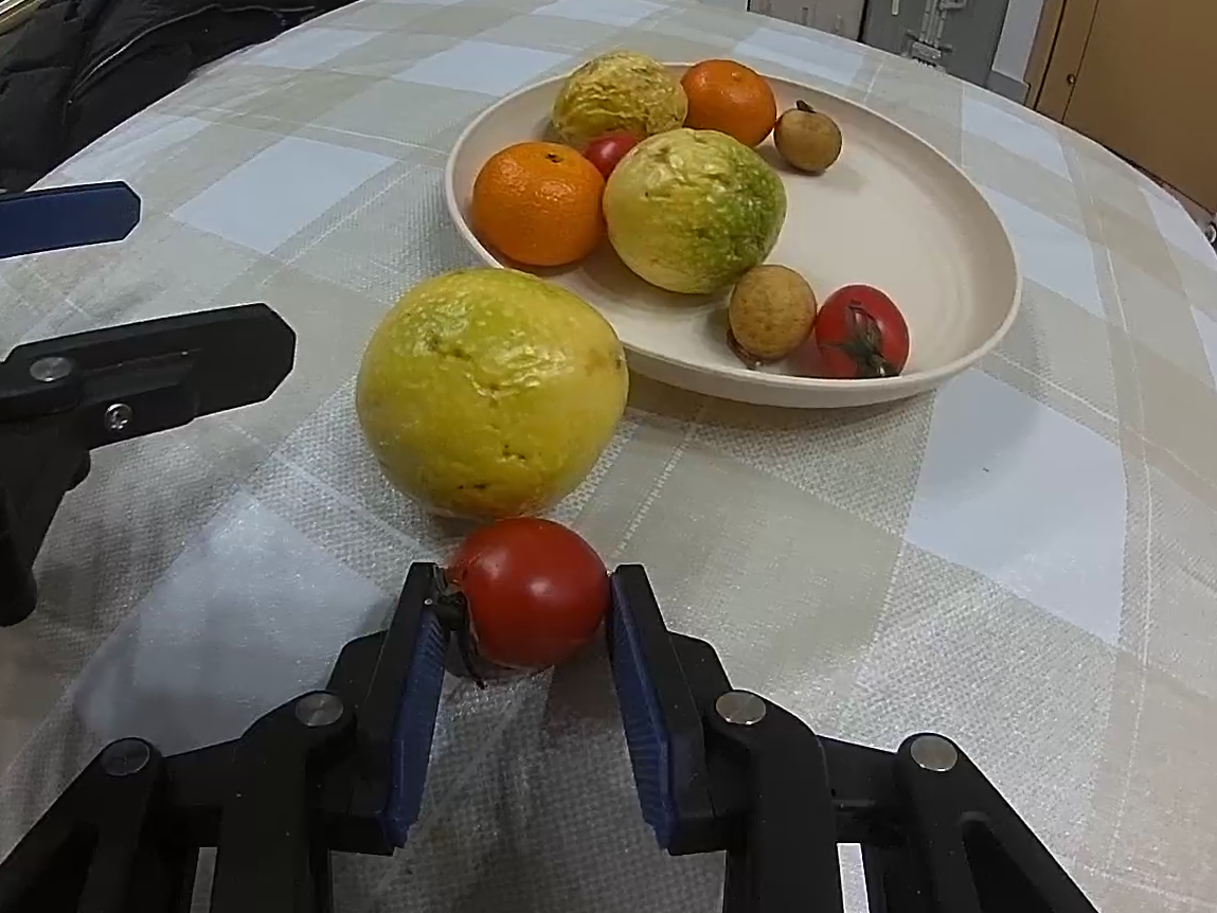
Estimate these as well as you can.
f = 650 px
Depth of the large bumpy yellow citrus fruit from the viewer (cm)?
12.1 centimetres
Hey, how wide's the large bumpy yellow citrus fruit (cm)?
5.3 centimetres
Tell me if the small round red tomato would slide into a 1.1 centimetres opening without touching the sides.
no
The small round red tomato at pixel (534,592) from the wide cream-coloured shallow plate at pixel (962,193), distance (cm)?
23.4 centimetres
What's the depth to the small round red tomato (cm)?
11.2 centimetres
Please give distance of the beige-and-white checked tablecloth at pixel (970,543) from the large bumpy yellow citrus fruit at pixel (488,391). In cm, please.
13.2 centimetres
